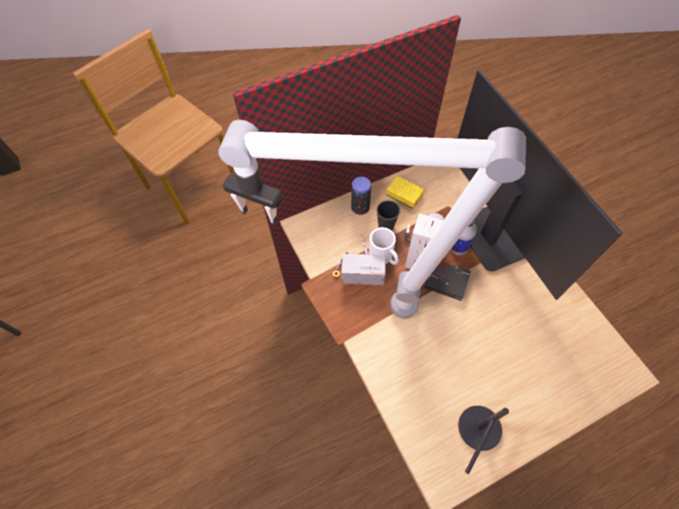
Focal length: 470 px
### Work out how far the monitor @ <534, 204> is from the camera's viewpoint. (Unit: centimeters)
125 cm

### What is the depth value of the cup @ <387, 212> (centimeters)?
154 cm

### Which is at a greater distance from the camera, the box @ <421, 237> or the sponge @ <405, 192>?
the sponge

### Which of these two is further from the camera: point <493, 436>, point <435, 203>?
point <435, 203>

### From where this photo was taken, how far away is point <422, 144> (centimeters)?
80 cm

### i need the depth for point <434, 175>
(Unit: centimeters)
166 cm

